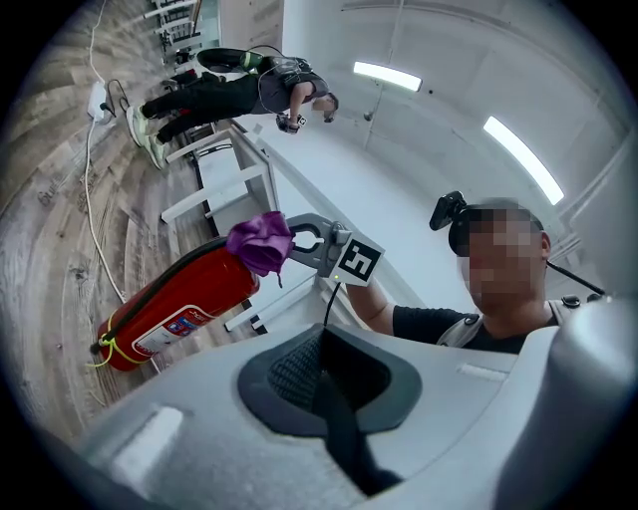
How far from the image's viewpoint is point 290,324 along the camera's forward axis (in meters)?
1.256

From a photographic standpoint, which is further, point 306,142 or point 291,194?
point 306,142

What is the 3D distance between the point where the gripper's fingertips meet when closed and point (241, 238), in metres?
0.161

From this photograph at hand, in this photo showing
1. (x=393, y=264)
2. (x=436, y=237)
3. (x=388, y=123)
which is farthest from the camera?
(x=388, y=123)

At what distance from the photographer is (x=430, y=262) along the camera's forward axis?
154.5 centimetres

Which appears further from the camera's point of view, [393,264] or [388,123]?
[388,123]

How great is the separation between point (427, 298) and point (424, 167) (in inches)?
76.37

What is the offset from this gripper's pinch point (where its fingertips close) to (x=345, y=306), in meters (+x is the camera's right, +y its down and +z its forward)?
(0.143, 0.269, 0.752)

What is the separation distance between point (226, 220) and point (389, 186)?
2335 mm

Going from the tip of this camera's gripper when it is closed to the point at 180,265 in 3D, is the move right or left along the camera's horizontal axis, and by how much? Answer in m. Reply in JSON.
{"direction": "left", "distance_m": 0.195}

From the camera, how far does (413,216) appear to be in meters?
1.845

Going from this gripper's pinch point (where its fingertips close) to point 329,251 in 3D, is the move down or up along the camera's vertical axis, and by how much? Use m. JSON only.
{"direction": "up", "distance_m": 0.055}

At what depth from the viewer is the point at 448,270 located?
1523 millimetres

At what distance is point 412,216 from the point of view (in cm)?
184.3

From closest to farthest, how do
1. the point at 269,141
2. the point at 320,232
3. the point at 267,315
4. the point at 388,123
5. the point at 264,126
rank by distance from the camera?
the point at 320,232 → the point at 267,315 → the point at 388,123 → the point at 269,141 → the point at 264,126

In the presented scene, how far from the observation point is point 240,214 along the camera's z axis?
1768mm

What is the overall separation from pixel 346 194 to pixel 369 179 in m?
0.565

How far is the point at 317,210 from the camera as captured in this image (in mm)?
1895

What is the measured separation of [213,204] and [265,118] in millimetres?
3013

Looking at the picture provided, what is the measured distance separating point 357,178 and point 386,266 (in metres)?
1.379

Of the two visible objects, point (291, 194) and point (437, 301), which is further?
point (291, 194)

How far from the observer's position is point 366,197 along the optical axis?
6.262 ft

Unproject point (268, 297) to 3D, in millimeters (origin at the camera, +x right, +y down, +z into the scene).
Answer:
(-308, 271, 860)

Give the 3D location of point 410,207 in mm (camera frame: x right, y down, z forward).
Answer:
(1281, -635, 1920)

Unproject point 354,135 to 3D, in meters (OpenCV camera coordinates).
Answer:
(0.687, -2.332, 2.551)

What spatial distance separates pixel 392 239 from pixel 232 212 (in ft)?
6.559

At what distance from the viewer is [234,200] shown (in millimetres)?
1853
